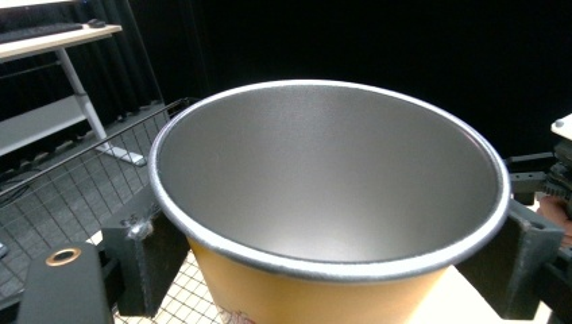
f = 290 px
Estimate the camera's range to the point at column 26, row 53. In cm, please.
115.3 cm.
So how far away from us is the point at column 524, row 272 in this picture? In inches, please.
2.6 in.
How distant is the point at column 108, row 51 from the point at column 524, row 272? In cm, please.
245.6 cm.
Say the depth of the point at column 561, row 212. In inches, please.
11.4 in.
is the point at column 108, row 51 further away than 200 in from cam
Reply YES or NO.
NO.
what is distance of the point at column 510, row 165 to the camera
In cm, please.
30.0 cm.
